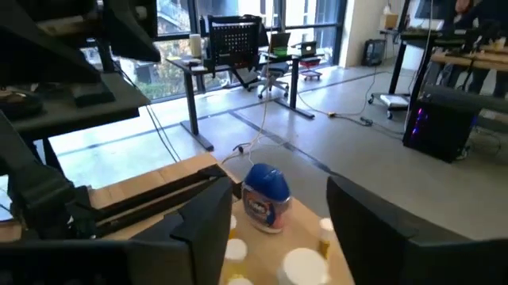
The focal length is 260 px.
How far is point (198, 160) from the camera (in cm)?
78.9
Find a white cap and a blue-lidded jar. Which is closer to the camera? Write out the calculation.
White cap: pixel (236, 246), depth ≈ 26.9 cm
Blue-lidded jar: pixel (265, 189), depth ≈ 32.6 cm
Depths: 26.9 < 32.6
Answer: white cap
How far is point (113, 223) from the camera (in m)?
0.547
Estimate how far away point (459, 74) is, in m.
2.523
